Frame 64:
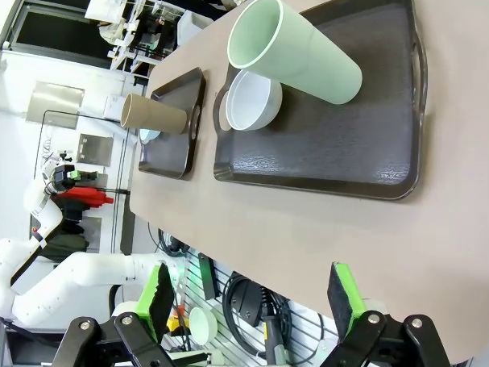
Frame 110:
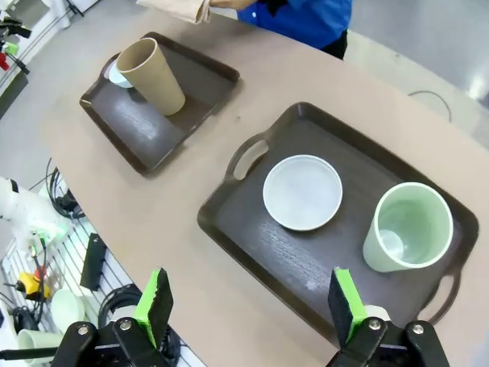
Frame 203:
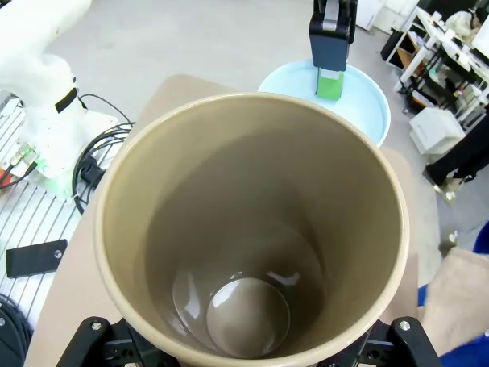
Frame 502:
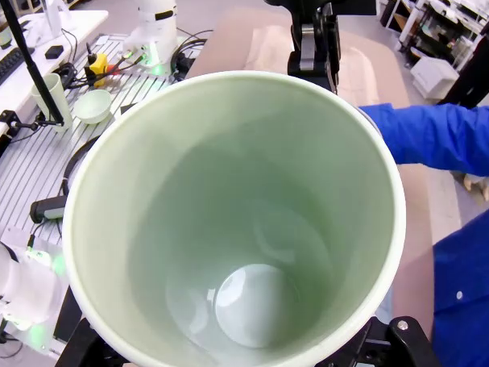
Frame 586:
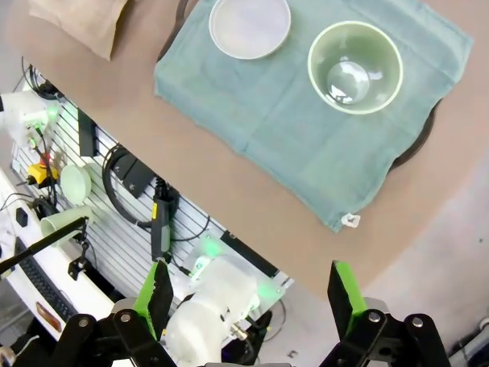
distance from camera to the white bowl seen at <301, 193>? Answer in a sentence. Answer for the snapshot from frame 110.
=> The camera sees the white bowl seen at <301, 193> at a depth of 17.6 inches.
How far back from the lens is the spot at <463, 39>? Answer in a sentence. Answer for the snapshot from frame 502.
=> Relative to the camera, the spot at <463, 39> sits at a depth of 82.1 inches.
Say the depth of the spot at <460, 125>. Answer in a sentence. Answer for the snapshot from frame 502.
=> The camera sees the spot at <460, 125> at a depth of 13.8 inches.
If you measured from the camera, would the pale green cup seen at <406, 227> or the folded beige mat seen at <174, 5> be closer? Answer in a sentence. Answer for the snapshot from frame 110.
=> Between the pale green cup seen at <406, 227> and the folded beige mat seen at <174, 5>, the one closer to the camera is the pale green cup.
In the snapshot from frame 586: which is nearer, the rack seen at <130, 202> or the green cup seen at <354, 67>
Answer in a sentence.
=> For the rack seen at <130, 202> versus the green cup seen at <354, 67>, closer to the camera is the green cup.
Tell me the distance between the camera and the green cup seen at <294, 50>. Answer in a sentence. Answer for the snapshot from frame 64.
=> The camera is separated from the green cup seen at <294, 50> by 10.3 inches.
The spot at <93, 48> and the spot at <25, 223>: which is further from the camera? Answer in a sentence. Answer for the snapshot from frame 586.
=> Comparing the spot at <25, 223> and the spot at <93, 48>, the more distant object is the spot at <25, 223>.
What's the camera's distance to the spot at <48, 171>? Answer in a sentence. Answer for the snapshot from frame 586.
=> The distance between the camera and the spot at <48, 171> comes out to 30.0 inches.
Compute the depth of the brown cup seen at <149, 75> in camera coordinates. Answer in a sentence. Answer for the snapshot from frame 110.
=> Seen from the camera, the brown cup seen at <149, 75> lies at a depth of 18.8 inches.
